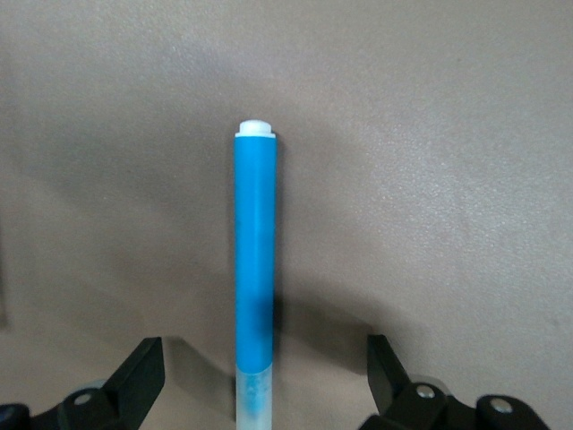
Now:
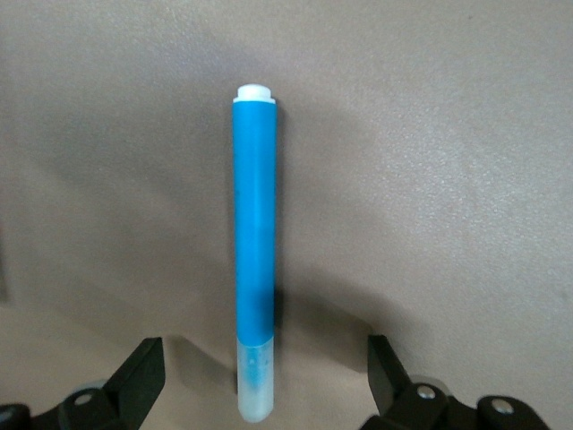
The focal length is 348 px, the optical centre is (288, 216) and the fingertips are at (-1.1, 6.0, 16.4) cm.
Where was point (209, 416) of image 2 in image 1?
out of view
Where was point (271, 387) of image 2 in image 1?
[270, 413]
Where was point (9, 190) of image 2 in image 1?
[11, 203]
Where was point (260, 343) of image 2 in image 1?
[260, 370]
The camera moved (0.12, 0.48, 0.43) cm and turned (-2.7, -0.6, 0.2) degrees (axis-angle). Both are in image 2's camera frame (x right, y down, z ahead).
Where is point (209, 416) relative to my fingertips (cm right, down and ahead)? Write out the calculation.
Same point in image 1: out of view, so can't triangulate
Depth by eye ≈ 15.8 cm
Right of the camera = (x - centre x) × depth / focal length = (209 - 288) × 15.8 / 348 = -3.6 cm
Down from the camera = (y - centre y) × depth / focal length = (416 - 216) × 15.8 / 348 = 9.1 cm
Offset = (right, down, depth) - fingertips = (-3.6, 9.1, 15.8) - (-1.1, 6.0, 16.4) = (-2.5, 3.1, -0.6) cm
Between the fingers? no
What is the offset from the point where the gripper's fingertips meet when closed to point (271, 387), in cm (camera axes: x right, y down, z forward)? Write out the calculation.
Same point in image 1: (270, 413)
Lens distortion: small
With the camera's turn undone = (270, 413) rotated by (2.7, 0.6, -0.2) degrees = (275, 392)
Disparity in y = 392 - 387 = 5 px, too small to triangulate
Depth by eye ≈ 14.5 cm
Right of the camera = (x - centre x) × depth / focal length = (271 - 288) × 14.5 / 348 = -0.7 cm
Down from the camera = (y - centre y) × depth / focal length = (387 - 216) × 14.5 / 348 = 7.1 cm
Offset = (right, down, depth) - fingertips = (-0.7, 7.1, 14.5) - (-1.1, 6.0, 16.4) = (0.4, 1.1, -1.9) cm
Between the fingers? yes
